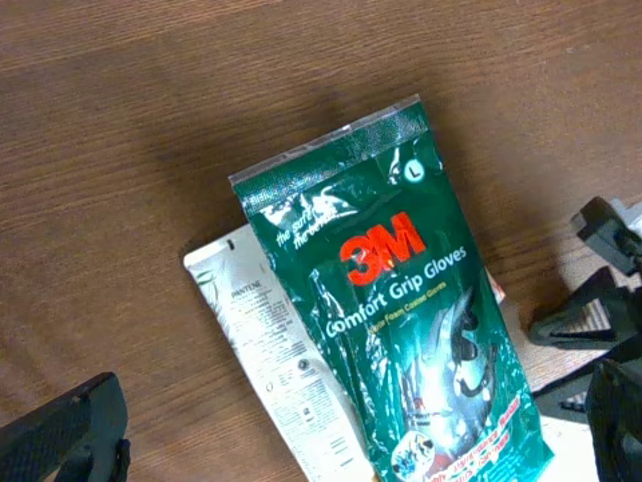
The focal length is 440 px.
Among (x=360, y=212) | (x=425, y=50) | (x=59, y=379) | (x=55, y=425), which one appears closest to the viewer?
(x=55, y=425)

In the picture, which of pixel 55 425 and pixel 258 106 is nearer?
pixel 55 425

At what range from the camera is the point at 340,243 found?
0.870ft

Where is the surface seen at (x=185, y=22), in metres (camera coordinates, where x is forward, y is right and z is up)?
(0.324, -0.099, 0.161)

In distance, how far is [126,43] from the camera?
0.319m

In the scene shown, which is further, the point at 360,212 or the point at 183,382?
the point at 183,382

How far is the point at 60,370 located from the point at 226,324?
0.404ft

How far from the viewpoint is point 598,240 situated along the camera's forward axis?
250 mm

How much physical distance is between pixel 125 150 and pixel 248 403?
0.662 feet

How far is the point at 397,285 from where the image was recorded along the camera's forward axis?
27.4 cm

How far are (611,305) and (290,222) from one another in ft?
0.777

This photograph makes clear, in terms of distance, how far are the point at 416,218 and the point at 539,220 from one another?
13.7 centimetres

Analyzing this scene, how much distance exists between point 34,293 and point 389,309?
0.792 feet

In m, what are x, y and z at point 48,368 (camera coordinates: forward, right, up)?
(0.305, -0.185, -0.087)

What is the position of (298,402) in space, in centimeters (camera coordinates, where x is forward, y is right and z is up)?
(28.5, -1.4, -10.6)

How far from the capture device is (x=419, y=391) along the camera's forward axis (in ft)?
0.920

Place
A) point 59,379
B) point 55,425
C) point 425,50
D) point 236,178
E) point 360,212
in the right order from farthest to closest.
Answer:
1. point 425,50
2. point 59,379
3. point 360,212
4. point 236,178
5. point 55,425

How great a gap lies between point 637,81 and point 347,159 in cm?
29.7

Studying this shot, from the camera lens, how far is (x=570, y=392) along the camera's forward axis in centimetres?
25.6

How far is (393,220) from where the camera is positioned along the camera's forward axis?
0.275 m

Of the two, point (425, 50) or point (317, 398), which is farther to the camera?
point (425, 50)

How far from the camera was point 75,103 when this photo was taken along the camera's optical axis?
1.029 feet

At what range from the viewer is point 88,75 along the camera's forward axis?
315 mm
